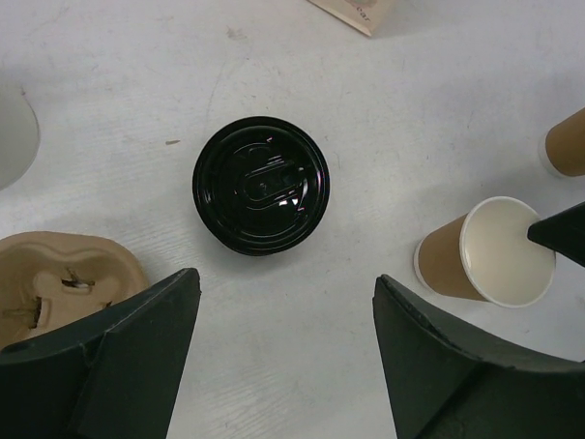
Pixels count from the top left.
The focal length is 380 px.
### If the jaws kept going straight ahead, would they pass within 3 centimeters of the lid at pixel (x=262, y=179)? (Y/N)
N

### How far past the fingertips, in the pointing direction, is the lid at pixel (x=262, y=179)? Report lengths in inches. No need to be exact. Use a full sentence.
The approach depth from the fingertips to the lid at pixel (x=262, y=179) is about 5 inches.

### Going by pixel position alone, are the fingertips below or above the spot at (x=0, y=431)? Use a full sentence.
In the photo, the fingertips are above the spot at (x=0, y=431).

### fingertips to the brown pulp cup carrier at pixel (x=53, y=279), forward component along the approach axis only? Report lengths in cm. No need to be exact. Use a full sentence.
Projected onto the approach axis, the distance from the fingertips to the brown pulp cup carrier at pixel (x=53, y=279) comes to 6 centimeters.

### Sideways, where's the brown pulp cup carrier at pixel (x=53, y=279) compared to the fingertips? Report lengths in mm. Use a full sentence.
The sideways correction needed to align the end effector with the brown pulp cup carrier at pixel (x=53, y=279) is 170 millimeters to the left.

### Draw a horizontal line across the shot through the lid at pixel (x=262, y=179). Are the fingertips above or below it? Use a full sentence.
The fingertips appear below the lid at pixel (x=262, y=179) in the shot.

